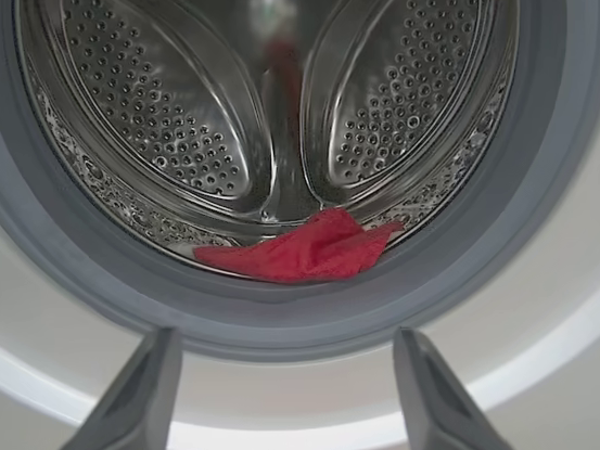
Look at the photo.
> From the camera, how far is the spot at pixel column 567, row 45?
24.6 cm
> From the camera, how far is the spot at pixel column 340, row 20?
52.1 cm
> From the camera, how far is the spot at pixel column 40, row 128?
29.7 cm
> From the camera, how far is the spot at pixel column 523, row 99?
28.0 cm
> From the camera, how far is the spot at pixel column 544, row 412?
34.1 cm
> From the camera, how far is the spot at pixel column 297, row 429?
35.4 cm
